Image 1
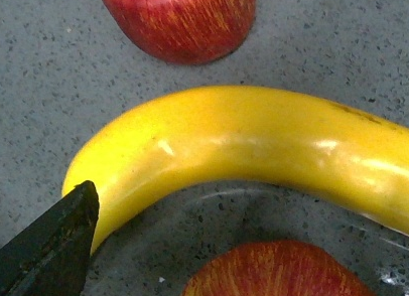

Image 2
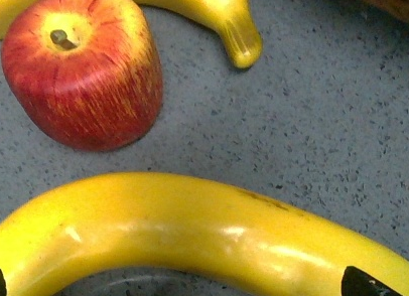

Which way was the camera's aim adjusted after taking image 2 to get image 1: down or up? down
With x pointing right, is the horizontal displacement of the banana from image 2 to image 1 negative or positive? positive
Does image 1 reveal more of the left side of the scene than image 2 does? yes
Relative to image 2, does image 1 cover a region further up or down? down
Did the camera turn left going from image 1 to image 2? no
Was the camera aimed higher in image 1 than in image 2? no
